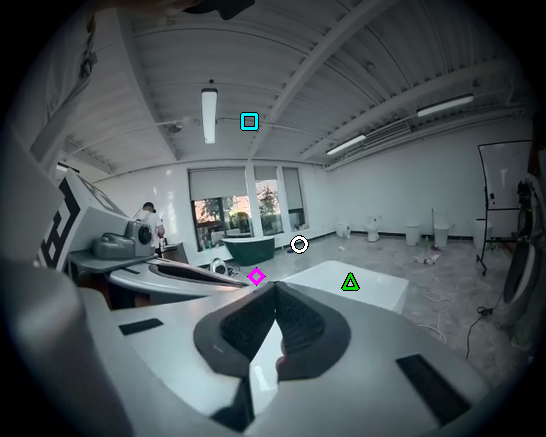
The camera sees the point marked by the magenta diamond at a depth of 2.24 m.
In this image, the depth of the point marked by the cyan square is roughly 1.78 m.
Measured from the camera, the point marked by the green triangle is 0.95 m away.
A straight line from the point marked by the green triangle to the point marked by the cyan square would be 2.53 m long.
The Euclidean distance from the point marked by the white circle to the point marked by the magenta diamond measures 2.11 m.
